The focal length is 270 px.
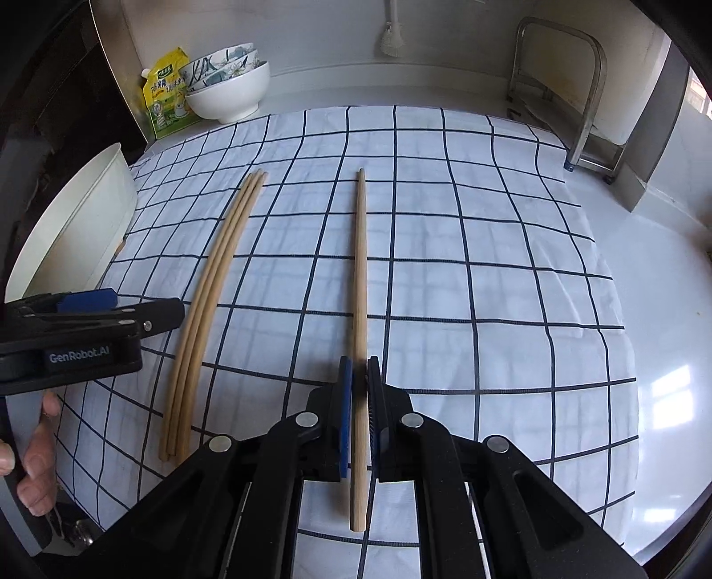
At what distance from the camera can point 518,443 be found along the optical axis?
0.345 ft

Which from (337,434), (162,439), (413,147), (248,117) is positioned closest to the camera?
(337,434)

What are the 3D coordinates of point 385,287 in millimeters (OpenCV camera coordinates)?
(16, -9, 155)

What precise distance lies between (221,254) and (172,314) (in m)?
0.059

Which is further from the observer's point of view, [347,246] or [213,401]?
[347,246]

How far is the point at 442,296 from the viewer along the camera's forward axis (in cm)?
14.8

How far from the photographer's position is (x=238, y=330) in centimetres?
14.9

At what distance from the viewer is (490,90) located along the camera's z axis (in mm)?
303

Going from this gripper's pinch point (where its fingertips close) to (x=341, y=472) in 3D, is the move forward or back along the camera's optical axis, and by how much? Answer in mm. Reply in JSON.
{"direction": "back", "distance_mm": 65}

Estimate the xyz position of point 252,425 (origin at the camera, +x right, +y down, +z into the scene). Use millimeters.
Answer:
(-54, 62, 123)

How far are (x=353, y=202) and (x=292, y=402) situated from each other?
0.141 meters

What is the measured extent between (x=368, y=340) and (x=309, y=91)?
0.431 m

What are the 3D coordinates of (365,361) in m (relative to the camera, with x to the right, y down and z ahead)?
(0.004, 0.028, 0.130)

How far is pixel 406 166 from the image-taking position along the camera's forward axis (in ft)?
0.682

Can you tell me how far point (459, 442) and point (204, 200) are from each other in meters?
0.266

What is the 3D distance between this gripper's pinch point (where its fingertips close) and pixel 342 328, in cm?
3.0

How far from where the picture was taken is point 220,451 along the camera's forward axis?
0.198 feet

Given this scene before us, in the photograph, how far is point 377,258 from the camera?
165mm

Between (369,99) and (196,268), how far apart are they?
1.053ft

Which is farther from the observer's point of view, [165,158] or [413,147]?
[165,158]

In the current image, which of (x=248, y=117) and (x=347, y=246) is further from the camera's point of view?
(x=248, y=117)

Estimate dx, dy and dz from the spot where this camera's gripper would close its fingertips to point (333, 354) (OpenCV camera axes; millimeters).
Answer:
(-13, -11, 10)

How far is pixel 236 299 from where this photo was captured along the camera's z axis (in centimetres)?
15.9

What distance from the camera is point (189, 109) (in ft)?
1.104

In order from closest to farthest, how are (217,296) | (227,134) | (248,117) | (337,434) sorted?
(337,434) → (217,296) → (227,134) → (248,117)

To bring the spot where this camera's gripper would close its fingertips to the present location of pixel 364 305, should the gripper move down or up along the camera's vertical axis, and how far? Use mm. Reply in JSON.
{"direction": "up", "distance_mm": 36}

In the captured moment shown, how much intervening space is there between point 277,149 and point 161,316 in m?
0.205
